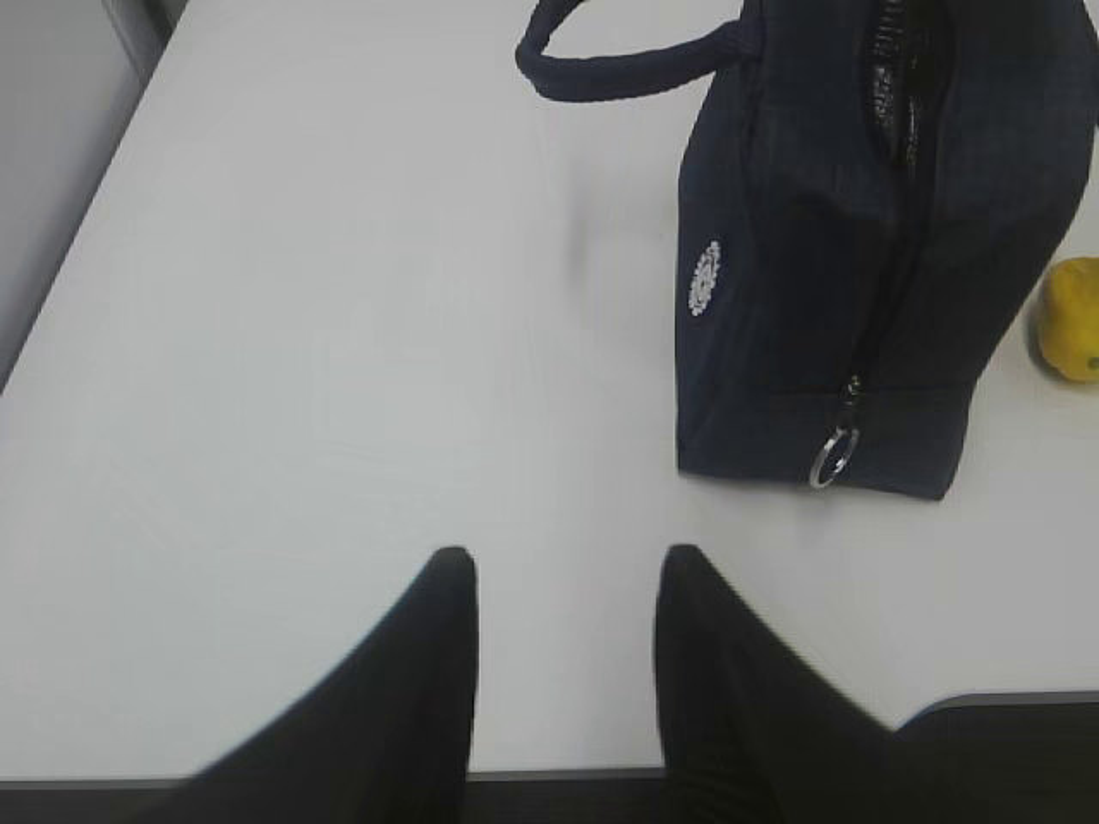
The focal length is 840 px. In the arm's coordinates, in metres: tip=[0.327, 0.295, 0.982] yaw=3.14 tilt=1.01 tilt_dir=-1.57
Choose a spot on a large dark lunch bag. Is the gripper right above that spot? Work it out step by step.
Large dark lunch bag: at (883, 179)
Going straight down, the gripper lands: below the image
Gap right in the image ≈ 0.109 m
Gap up in the image ≈ 0.185 m
Image right, in the arm's axes = (cos(yaw), sin(yaw)) = (cos(3.14), sin(3.14)) = (-1.000, 0.002)
Image up, in the arm's axes = (-sin(yaw), cos(yaw)) = (-0.002, -1.000)
Move = gap right * image right + gap up * image up = 0.109 * (-1.000, 0.002) + 0.185 * (-0.002, -1.000) = (-0.109, -0.185) m
Goal = tip + move = (0.327, 0.295) + (-0.109, -0.185) = (0.218, 0.110) m
Distance to move = sqrt((-0.109)^2 + (-0.185)^2) = 0.215 m
Lined up (within 0.02 m)? 0.215 >= 0.02, so no
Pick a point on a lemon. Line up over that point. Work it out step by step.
Lemon: at (1070, 292)
Going straight down, the gripper lands: below the image
Gap right in the image ≈ 0.256 m
Gap up in the image ≈ 0.252 m
Image right, in the arm's axes = (cos(yaw), sin(yaw)) = (cos(3.14), sin(3.14)) = (-1.000, 0.002)
Image up, in the arm's axes = (-sin(yaw), cos(yaw)) = (-0.002, -1.000)
Move = gap right * image right + gap up * image up = 0.256 * (-1.000, 0.002) + 0.252 * (-0.002, -1.000) = (-0.257, -0.251) m
Goal = tip + move = (0.327, 0.295) + (-0.257, -0.251) = (0.070, 0.044) m
Distance to move = sqrt((-0.257)^2 + (-0.251)^2) = 0.359 m
Lined up to begin with (within 0.02 m)? 0.359 >= 0.02, so no
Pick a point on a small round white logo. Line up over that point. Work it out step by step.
Small round white logo: at (708, 266)
Going straight down, the gripper lands: below the image
Gap right in the image ≈ 0.070 m
Gap up in the image ≈ 0.239 m
Image right, in the arm's axes = (cos(yaw), sin(yaw)) = (cos(3.14), sin(3.14)) = (-1.000, 0.002)
Image up, in the arm's axes = (-sin(yaw), cos(yaw)) = (-0.002, -1.000)
Move = gap right * image right + gap up * image up = 0.070 * (-1.000, 0.002) + 0.239 * (-0.002, -1.000) = (-0.070, -0.239) m
Goal = tip + move = (0.327, 0.295) + (-0.070, -0.239) = (0.257, 0.056) m
Distance to move = sqrt((-0.070)^2 + (-0.239)^2) = 0.249 m
Lined up to begin with (within 0.02 m)? 0.249 >= 0.02, so no
